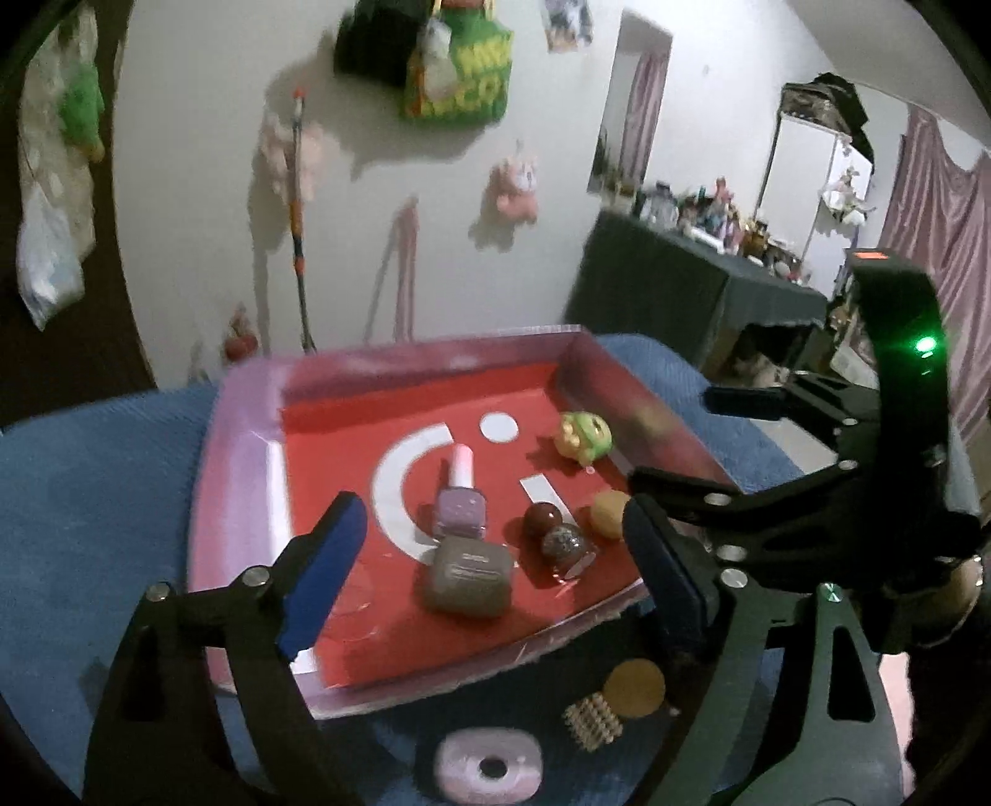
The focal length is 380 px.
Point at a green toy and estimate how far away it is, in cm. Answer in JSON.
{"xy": [583, 438], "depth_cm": 28.5}
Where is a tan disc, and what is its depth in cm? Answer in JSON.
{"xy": [633, 689], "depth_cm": 15.2}
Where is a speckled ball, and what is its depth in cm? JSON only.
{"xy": [562, 543], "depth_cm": 21.9}
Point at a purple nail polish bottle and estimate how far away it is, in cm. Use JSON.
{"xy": [460, 506], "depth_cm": 23.6}
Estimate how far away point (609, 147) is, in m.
1.247
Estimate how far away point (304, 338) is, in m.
1.096
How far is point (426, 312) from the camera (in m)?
1.424
